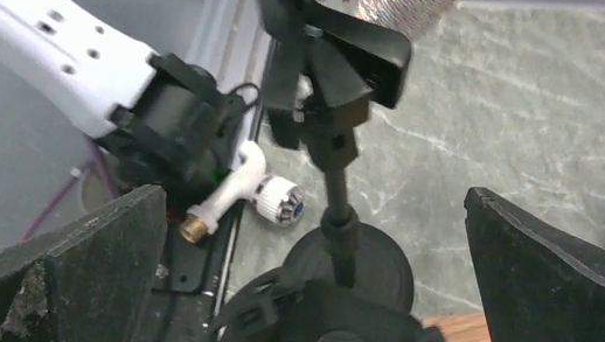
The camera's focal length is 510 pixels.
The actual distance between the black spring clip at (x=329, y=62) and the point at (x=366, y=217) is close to 0.309m.
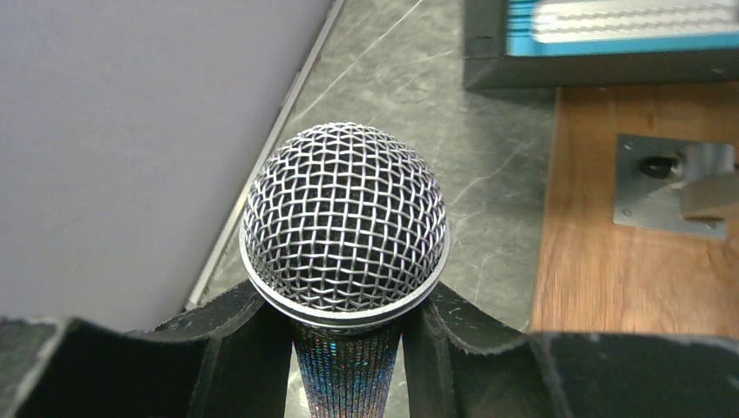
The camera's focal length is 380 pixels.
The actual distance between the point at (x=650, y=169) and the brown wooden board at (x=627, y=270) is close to 0.100m.
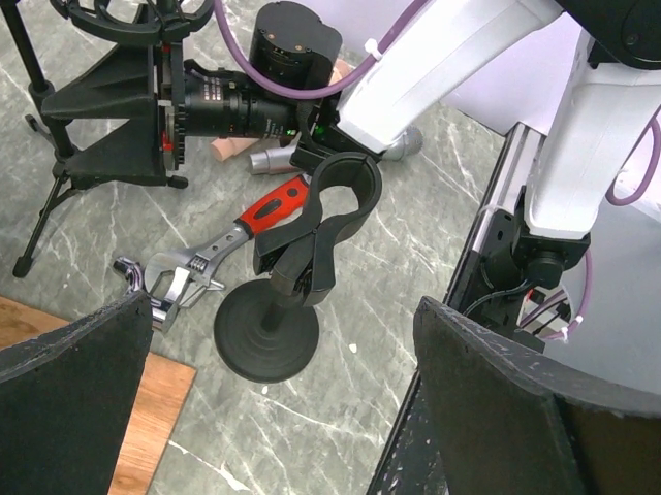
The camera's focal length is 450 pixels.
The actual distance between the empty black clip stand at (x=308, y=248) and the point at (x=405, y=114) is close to 0.156m.
